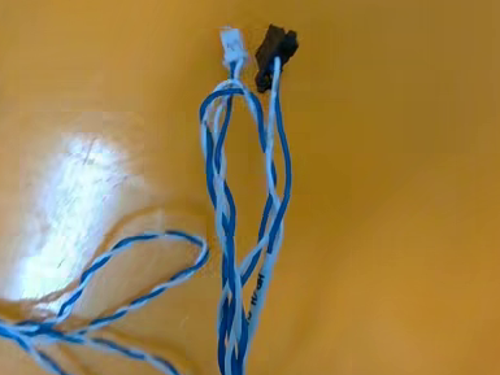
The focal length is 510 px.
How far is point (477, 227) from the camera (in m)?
0.136
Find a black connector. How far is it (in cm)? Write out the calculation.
Position in the image: (274, 42)
Edges: (257, 89), (286, 31)
Span in pixels = √((286 − 257)² + (89 − 31)²) = 65 px
Real span ≈ 1.5 cm
Depth = focal length × real span / span in pixels = 510 × 1.5 / 65 = 11.8 cm
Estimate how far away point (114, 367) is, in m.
0.156
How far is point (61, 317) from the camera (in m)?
0.150
